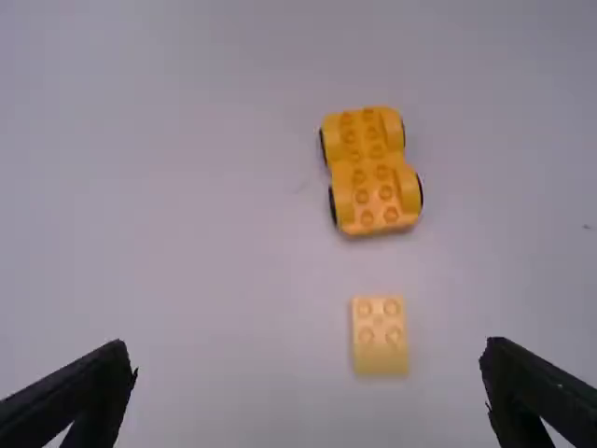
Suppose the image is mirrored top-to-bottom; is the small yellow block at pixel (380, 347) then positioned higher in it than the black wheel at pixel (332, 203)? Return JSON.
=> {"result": "yes"}
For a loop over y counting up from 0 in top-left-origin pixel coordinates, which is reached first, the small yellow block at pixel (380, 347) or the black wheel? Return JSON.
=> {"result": "the black wheel"}
